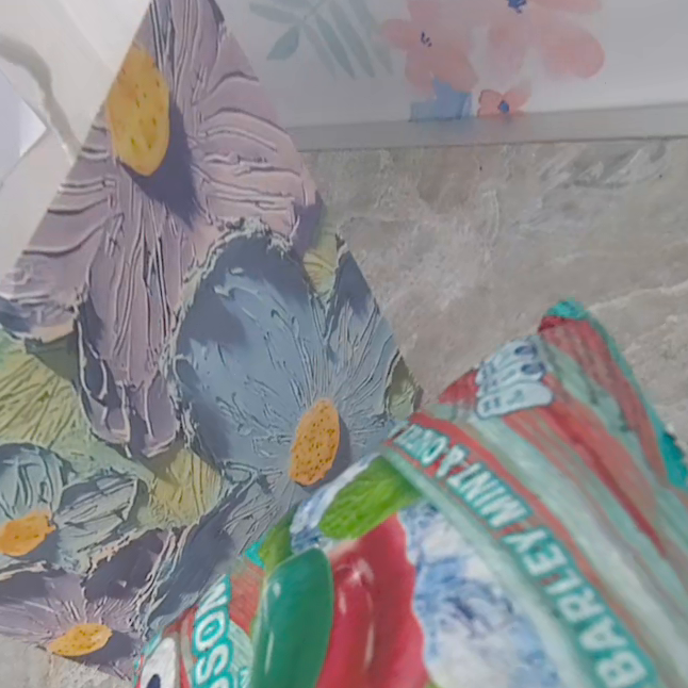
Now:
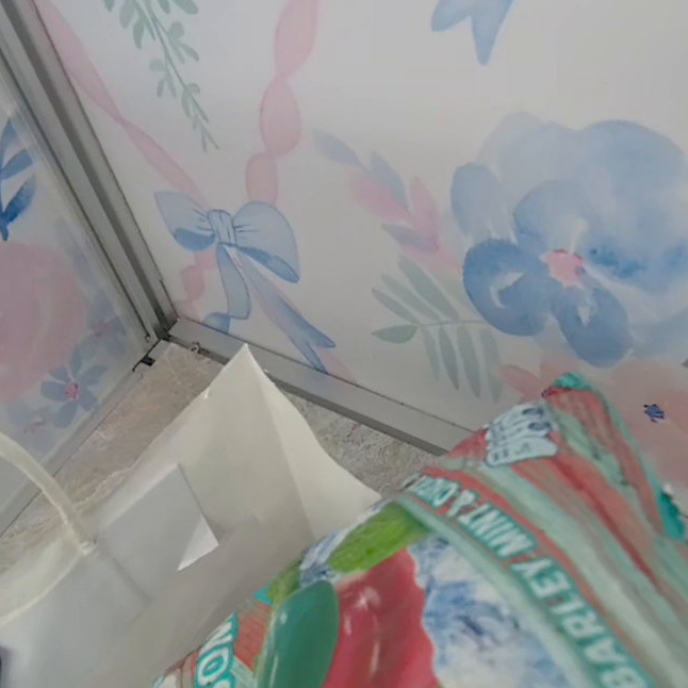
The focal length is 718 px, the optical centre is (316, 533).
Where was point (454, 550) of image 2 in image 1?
moved
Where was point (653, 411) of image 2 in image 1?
[515, 0]
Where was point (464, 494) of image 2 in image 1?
moved
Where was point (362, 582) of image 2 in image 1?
moved
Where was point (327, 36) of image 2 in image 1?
out of view
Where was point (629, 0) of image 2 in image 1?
out of view
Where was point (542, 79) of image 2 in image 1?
out of view
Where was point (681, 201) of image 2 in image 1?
out of view
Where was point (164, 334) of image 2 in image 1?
hidden
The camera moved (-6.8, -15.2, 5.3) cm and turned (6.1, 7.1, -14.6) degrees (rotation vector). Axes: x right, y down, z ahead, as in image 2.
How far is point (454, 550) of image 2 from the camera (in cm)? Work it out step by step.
Same point in image 1: it moved, so can't triangulate
Estimated depth ≈ 10.7 cm
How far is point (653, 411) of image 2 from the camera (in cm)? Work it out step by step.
Same point in image 1: (515, 0)
Lens distortion: small, but non-square pixels can throw off triangulation
Estimated depth ≈ 42.2 cm
